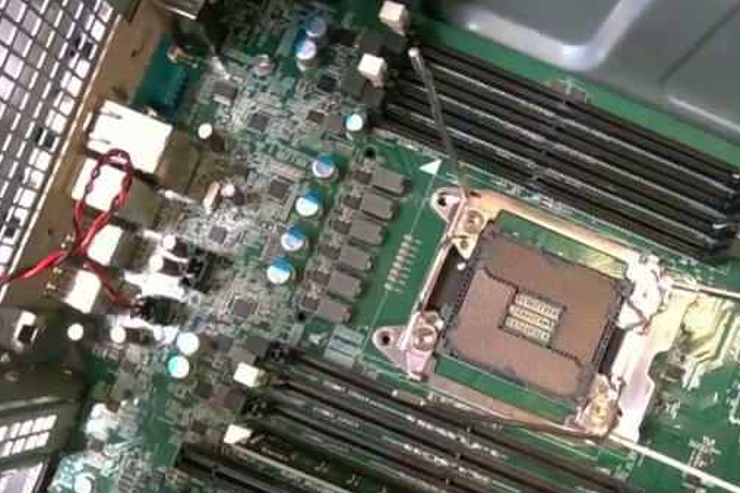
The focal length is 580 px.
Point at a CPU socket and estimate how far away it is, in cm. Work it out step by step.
Position in the image: (534, 313)
Endpoints: (460, 288), (606, 346)
Span in pixels = sqrt((606 - 460)**2 + (346 - 288)**2) = 157 px
Physical span ~ 5.8 cm
Depth = focal length * physical span / span in pixels = 580 * 5.8 / 157 = 21.4 cm
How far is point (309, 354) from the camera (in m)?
0.211
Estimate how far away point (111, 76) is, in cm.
18.7
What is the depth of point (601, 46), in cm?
20.1
